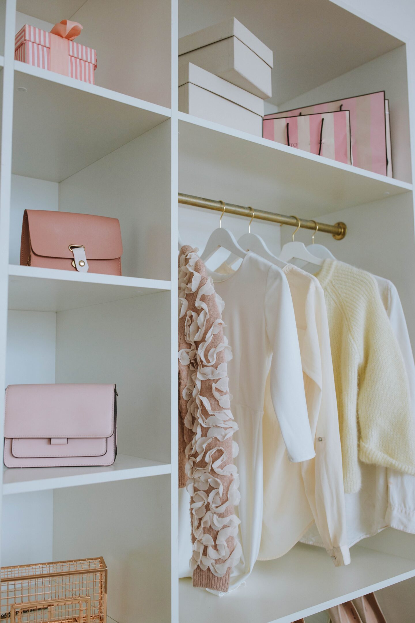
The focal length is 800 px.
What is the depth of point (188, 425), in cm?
141.0
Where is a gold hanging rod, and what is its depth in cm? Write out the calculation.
Position in the image: (263, 215)
Edge pixels: (178, 197), (346, 232)
Size in the image = √((346 − 178)² + (232 − 197)²) = 172 px
Real size ≈ 38.2 cm
Depth = focal length × real size ÷ size in the image = 800 × 38.2 ÷ 172 = 177.7 cm
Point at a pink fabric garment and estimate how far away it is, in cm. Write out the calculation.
Position in the image: (206, 425)
Edge pixels: (191, 248), (218, 590)
Size in the image = √((218 − 191)² + (590 − 248)²) = 343 px
Real size ≈ 59.8 cm
Depth = focal length × real size ÷ size in the image = 800 × 59.8 ÷ 343 = 139.5 cm
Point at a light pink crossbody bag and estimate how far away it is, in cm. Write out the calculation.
Position in the image: (60, 425)
Edge pixels: (4, 427), (116, 422)
Size in the image = √((116 − 4)² + (427 − 422)²) = 112 px
Real size ≈ 18.2 cm
Depth = focal length × real size ÷ size in the image = 800 × 18.2 ÷ 112 = 130.0 cm
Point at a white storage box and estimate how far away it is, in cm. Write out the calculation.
Position in the image: (231, 56)
Edge pixels: (187, 35), (269, 75)
Size in the image = √((269 − 187)² + (75 − 35)²) = 91 px
Real size ≈ 17.5 cm
Depth = focal length × real size ÷ size in the image = 800 × 17.5 ÷ 91 = 153.8 cm
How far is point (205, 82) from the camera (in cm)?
148.9
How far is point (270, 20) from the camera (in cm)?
173.5
